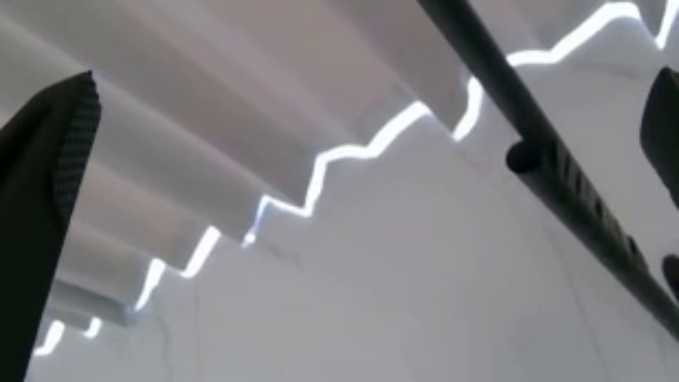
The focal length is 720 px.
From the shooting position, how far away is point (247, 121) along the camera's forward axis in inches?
52.78

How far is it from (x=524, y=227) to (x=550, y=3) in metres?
0.394

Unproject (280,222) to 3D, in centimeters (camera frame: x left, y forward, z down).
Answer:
(12.8, 155.3, 6.5)

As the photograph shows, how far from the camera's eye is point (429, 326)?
1.256 metres

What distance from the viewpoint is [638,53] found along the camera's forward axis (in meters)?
1.251

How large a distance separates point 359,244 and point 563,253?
404 millimetres

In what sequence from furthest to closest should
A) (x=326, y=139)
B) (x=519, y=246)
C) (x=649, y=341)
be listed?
1. (x=326, y=139)
2. (x=519, y=246)
3. (x=649, y=341)

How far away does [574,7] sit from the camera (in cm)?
124.2

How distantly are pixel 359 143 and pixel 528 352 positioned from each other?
0.541 metres

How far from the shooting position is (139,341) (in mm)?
1665

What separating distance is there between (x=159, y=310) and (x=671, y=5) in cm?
124.7

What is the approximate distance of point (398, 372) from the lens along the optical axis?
1258 mm

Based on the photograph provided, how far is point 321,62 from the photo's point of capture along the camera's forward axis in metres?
1.248

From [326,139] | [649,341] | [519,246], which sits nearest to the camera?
[649,341]

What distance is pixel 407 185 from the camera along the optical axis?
1404mm

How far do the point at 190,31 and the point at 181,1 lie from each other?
0.227 feet

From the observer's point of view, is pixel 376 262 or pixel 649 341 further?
pixel 376 262

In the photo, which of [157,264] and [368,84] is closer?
[368,84]

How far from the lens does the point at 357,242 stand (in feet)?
4.663

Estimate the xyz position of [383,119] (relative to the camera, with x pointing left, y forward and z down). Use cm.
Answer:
(-8.9, 141.3, -14.6)

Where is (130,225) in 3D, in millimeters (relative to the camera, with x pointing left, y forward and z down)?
(440, 1496, 69)

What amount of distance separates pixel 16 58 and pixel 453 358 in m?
0.862
